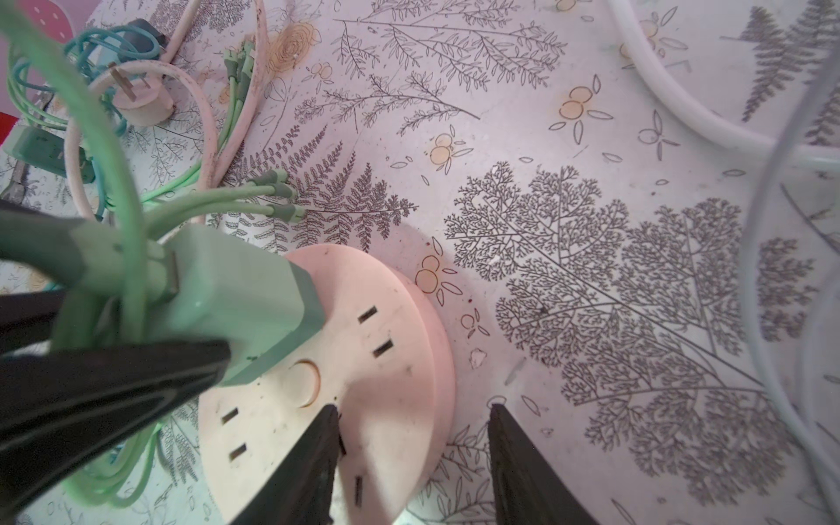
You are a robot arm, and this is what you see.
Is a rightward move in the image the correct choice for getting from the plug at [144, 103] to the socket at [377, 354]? yes
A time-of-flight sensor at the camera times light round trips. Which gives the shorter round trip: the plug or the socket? the socket
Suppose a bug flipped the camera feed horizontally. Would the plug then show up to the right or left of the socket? right
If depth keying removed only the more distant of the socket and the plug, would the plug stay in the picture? no
